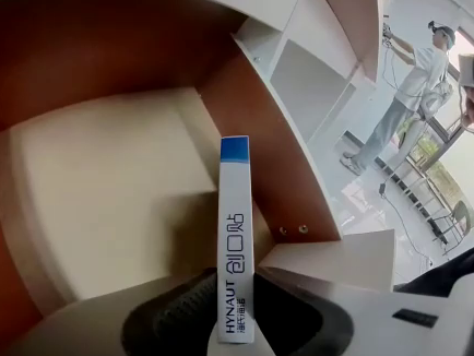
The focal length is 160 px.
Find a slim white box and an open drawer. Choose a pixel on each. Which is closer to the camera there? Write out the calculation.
Slim white box: at (233, 225), depth ≈ 10.2 cm
Open drawer: at (95, 187), depth ≈ 12.8 cm
Compare the depths: 10.2 < 12.8
Closer: slim white box
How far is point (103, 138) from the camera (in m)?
0.14
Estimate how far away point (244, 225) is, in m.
0.10
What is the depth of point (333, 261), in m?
0.14
